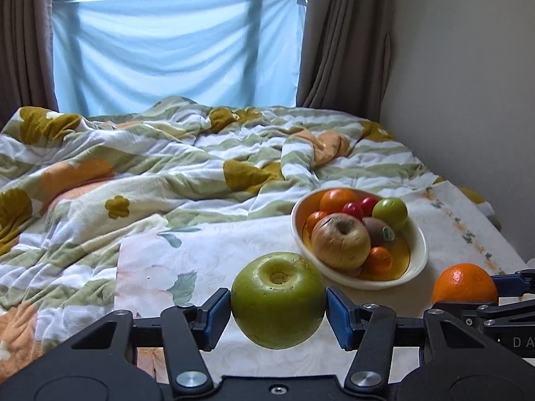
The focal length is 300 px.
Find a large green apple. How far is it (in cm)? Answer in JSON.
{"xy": [278, 294], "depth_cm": 12.9}
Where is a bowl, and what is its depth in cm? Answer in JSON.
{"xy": [308, 205], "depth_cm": 43.4}
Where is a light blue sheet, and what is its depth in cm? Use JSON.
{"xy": [214, 47], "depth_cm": 126.2}
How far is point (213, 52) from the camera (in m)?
1.28
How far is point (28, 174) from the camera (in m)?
0.68
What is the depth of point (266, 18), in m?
1.24
